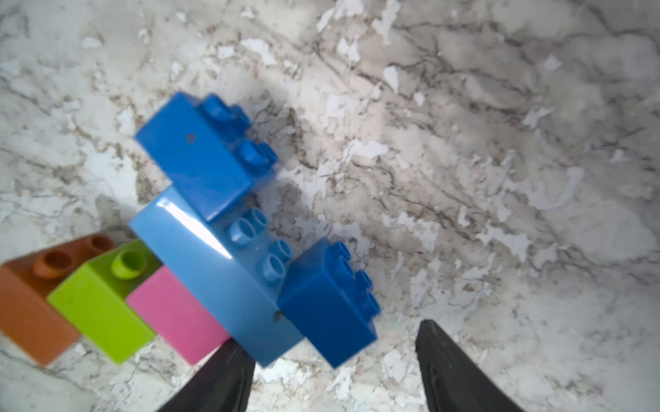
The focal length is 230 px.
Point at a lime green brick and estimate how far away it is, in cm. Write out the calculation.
Position in the image: (96, 306)
Edges: (87, 262), (154, 337)
Size in pixels = sqrt((154 - 87)^2 + (337 - 262)^2) = 101 px
True size: about 2.9 cm
Distance = focal length * true size / size in pixels = 230 * 2.9 / 101 = 6.6 cm
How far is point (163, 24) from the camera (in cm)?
8.9
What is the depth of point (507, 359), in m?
0.120
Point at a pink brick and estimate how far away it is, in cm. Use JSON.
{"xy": [175, 314], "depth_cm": 7.4}
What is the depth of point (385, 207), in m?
0.104
